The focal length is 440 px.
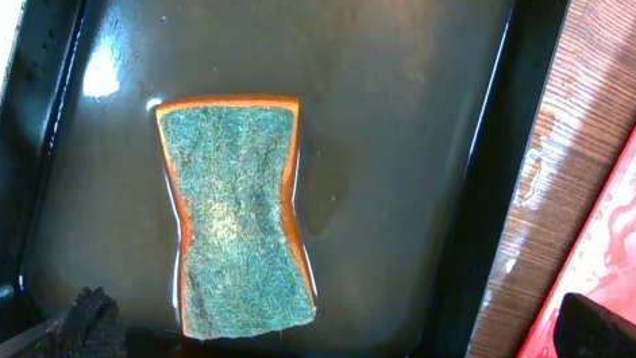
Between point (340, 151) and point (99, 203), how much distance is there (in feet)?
0.342

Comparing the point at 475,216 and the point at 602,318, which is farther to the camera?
the point at 475,216

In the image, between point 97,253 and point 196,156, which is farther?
point 97,253

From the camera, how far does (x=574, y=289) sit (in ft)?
0.761

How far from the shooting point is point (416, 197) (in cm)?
20.7

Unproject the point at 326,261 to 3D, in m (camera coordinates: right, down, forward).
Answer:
(0.004, 0.038, 0.204)

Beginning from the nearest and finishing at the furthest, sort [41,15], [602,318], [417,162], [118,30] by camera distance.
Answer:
[602,318]
[41,15]
[118,30]
[417,162]

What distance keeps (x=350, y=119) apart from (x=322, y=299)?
8.4cm

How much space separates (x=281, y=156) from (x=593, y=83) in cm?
16.9

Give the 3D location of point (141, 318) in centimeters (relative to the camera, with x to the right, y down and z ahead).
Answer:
(-7.6, 6.0, 19.4)

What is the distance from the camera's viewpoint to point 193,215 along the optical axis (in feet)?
0.561

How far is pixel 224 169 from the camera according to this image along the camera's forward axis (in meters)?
0.168

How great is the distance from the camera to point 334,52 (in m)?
0.192

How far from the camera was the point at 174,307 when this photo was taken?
0.196 m

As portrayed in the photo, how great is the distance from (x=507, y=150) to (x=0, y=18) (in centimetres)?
21.4

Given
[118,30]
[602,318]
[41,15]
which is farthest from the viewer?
[118,30]

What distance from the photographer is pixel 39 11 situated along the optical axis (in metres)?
0.147

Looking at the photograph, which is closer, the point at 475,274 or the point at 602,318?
the point at 602,318

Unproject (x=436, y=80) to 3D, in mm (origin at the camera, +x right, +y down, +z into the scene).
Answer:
(55, -46, 200)

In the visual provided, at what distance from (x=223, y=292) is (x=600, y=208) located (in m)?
0.197

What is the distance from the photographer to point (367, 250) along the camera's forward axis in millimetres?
207

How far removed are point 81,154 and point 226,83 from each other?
6.5 cm

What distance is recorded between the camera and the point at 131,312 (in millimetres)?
193
